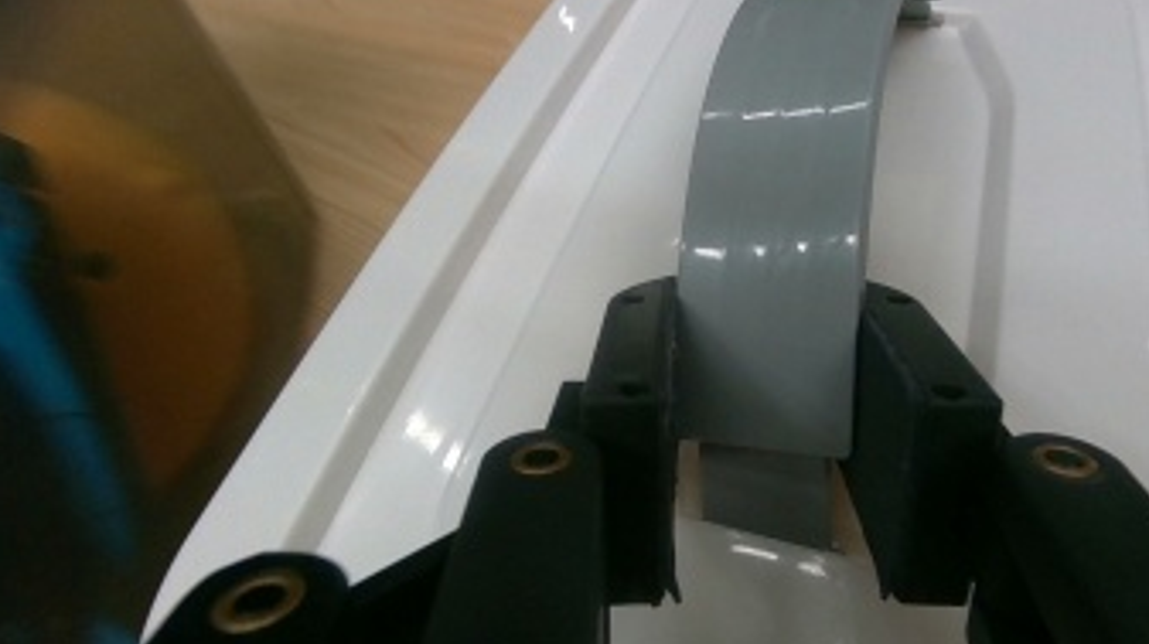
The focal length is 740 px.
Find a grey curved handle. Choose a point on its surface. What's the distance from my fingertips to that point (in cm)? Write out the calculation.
Where the fingertips would meet: at (742, 352), depth ≈ 11.2 cm
Grey curved handle: at (779, 199), depth ≈ 10.1 cm
Forward = object depth - fingertip depth = 10.1 - 11.2 = -1.1 cm
Right of the fingertips ≈ 0.4 cm
Down from the fingertips ≈ -2.2 cm
Straight-line distance = √(forward² + right² + down²) = √((-1.1)² + 0.4² + (-2.2)²) = 2.5 cm
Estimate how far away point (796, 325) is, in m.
0.10
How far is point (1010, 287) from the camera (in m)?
0.16
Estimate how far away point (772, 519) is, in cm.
12.0
